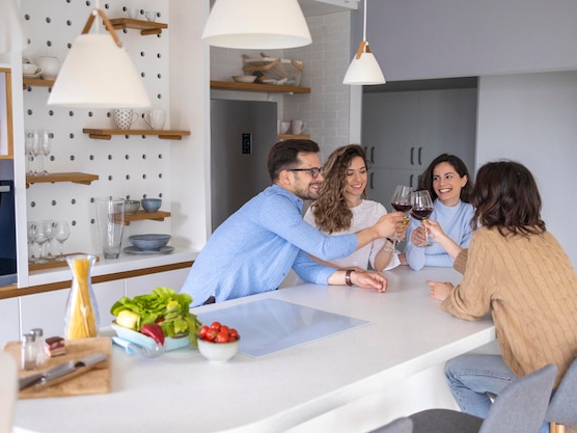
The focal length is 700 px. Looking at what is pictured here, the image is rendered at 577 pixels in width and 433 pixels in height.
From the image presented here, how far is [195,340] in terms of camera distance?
83.7 inches

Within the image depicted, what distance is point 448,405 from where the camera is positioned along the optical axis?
3.12 metres

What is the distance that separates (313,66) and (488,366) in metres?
4.12

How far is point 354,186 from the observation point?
3.79 meters

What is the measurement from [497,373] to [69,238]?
2937mm

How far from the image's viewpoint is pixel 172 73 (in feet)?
16.5

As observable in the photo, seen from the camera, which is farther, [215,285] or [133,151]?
[133,151]

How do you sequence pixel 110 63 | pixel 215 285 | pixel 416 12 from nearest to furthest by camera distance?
pixel 110 63
pixel 215 285
pixel 416 12

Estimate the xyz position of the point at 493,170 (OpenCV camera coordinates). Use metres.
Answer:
(0.78, -0.17, 2.68)

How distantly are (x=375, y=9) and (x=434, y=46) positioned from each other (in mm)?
676

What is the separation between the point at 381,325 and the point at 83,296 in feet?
3.40

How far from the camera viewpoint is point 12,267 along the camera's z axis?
388cm

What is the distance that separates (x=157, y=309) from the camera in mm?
2150

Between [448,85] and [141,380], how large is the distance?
607cm

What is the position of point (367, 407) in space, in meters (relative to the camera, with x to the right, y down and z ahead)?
(0.29, 0.70, 2.56)

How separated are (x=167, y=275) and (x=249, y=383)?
2911 mm

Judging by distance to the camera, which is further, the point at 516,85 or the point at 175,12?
the point at 516,85

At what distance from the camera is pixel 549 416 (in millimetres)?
2413

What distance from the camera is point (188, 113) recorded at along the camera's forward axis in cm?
495

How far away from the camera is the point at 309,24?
6.35 m

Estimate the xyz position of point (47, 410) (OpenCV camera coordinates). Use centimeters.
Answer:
(-57, 46, 165)

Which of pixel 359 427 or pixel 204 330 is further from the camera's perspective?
pixel 359 427

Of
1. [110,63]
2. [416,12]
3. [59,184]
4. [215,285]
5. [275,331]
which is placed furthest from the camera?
[416,12]
